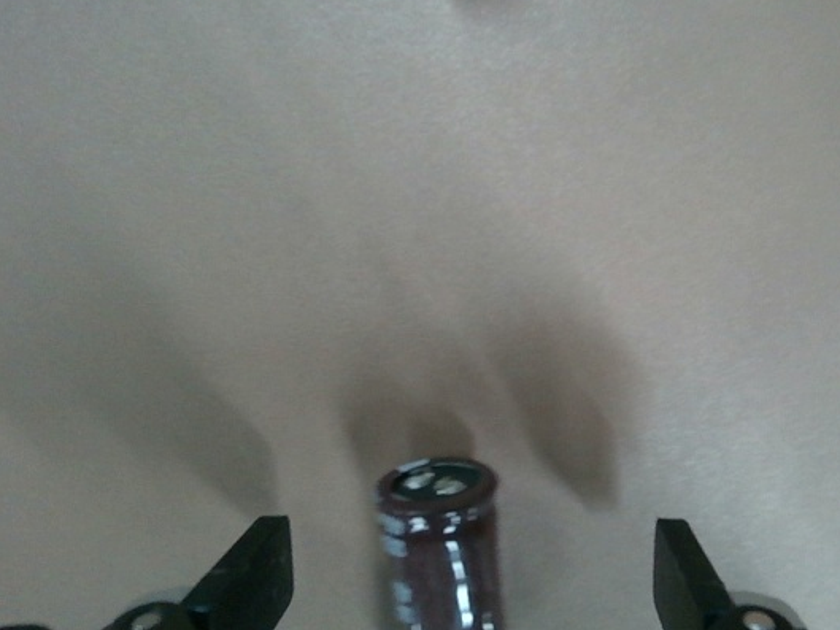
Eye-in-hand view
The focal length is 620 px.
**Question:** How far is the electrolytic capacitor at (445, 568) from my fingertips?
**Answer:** Estimated at 1.0 inches.

